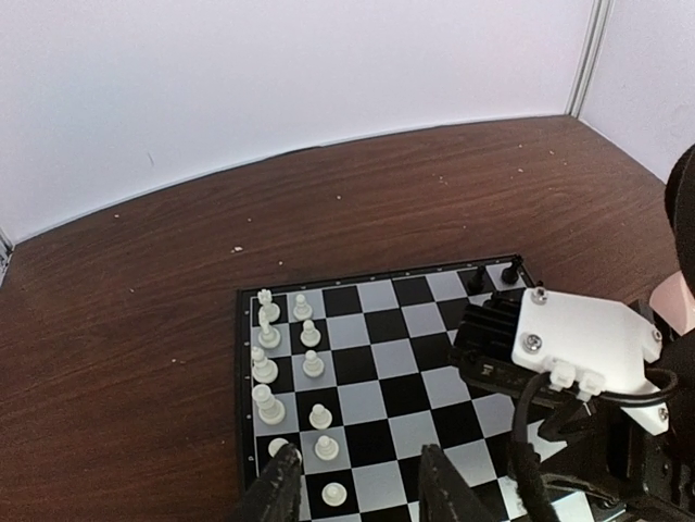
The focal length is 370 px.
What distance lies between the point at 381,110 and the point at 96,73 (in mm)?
437

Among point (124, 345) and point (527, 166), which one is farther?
point (527, 166)

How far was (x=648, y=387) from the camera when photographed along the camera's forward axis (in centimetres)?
10.8

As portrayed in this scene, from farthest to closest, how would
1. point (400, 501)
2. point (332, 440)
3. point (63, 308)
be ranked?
point (63, 308)
point (332, 440)
point (400, 501)

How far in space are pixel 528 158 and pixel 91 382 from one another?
64.9cm

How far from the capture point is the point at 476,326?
0.128 meters

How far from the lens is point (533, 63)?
0.595 meters

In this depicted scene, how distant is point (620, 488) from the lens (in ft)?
0.336

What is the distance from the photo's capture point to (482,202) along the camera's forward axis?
0.441 meters

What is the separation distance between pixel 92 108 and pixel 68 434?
40.3 centimetres

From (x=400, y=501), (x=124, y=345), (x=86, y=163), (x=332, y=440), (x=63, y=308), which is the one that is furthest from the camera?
(x=86, y=163)

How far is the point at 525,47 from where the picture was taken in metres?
0.563

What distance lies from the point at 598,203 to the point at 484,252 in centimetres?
24.3

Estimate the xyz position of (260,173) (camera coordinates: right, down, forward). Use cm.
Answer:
(-13.6, -13.6, 48.3)

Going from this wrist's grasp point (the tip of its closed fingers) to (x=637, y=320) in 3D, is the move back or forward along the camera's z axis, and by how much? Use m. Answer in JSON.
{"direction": "forward", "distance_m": 0.036}

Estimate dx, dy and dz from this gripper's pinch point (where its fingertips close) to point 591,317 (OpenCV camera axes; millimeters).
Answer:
(92, -35, 31)

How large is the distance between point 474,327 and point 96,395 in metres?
0.322

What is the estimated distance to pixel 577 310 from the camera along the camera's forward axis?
126mm

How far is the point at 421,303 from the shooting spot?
31.5 cm

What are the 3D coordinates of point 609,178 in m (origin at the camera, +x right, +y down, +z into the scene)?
(0.428, -0.158, 0.507)

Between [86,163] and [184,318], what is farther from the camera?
[86,163]

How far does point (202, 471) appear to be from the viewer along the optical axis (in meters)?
0.228

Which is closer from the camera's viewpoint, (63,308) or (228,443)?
(228,443)

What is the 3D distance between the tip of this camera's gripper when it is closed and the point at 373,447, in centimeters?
15.4

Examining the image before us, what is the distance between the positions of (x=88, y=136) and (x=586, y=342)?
578mm

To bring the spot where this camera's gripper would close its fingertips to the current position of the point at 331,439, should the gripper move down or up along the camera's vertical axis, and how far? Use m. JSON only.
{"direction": "down", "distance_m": 0.061}

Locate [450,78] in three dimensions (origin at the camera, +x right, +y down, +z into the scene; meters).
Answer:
(0.160, -0.334, 0.562)
